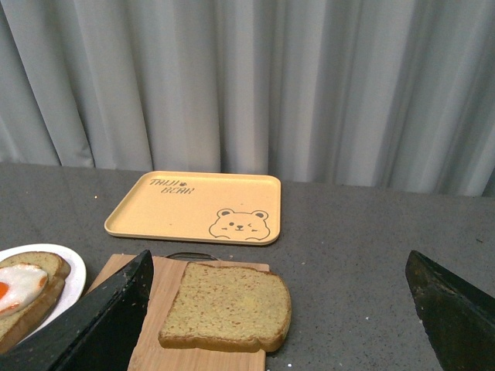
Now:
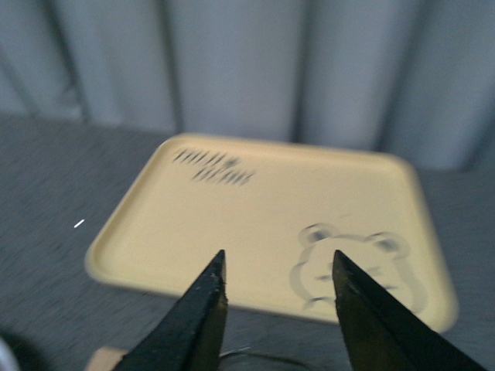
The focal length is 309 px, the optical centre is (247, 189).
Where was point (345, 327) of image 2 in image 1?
on the gripper
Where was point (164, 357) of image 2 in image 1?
on the gripper
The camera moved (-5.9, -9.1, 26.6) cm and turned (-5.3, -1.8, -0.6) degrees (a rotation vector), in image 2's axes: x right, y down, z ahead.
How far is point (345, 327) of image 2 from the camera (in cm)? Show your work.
Match in image 1: it moves with the camera, so can't triangulate
Depth ≈ 8.6 cm
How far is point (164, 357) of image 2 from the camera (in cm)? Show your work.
Match in image 1: it moves with the camera, so can't triangulate
Depth ≈ 5.9 cm
